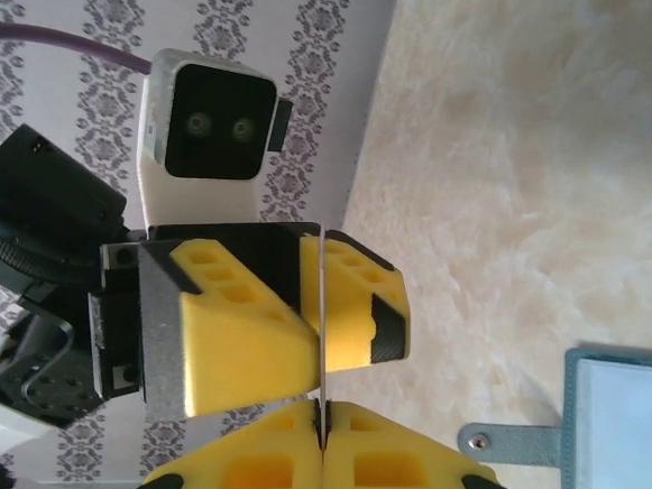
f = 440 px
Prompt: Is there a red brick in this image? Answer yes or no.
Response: no

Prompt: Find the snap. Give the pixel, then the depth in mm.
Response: (x=479, y=442), 287 mm

